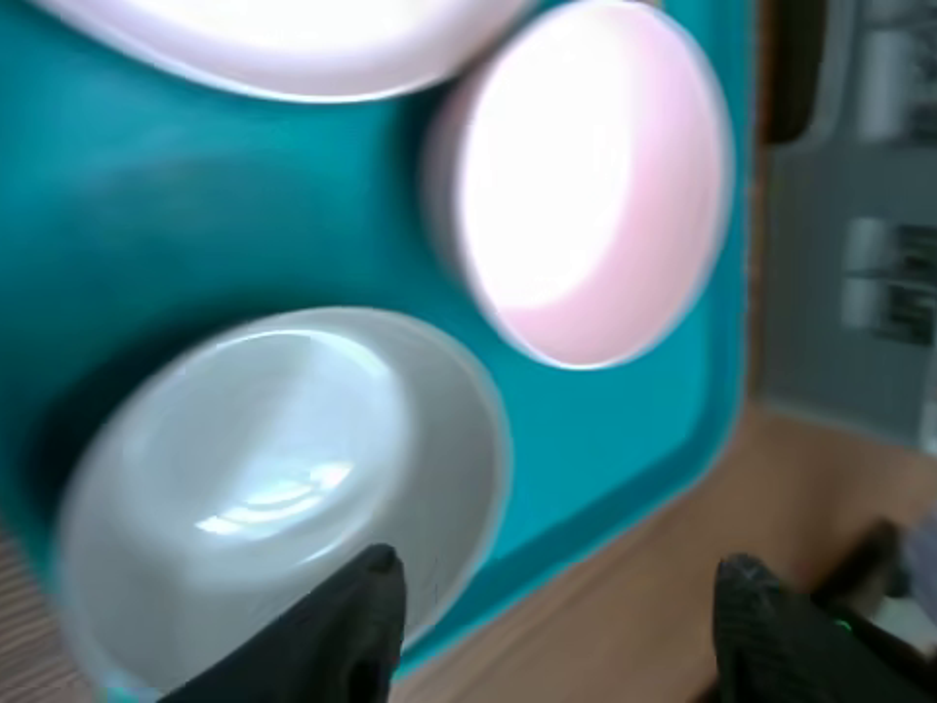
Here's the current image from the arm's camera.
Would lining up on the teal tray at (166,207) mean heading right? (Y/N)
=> N
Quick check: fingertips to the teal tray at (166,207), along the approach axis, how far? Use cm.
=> The teal tray at (166,207) is 10.2 cm ahead.
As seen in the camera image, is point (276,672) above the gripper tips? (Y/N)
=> N.
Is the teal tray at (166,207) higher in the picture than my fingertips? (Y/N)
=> Y.
